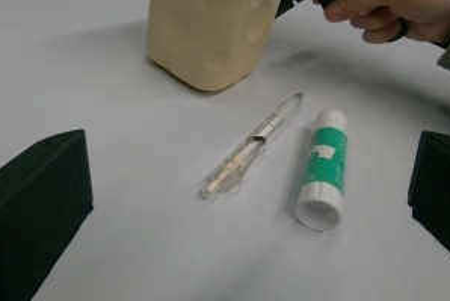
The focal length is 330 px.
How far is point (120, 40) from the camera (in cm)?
30.6
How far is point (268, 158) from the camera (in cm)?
23.3
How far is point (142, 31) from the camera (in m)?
0.330
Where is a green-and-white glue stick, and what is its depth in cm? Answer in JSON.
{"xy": [322, 165], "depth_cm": 20.3}
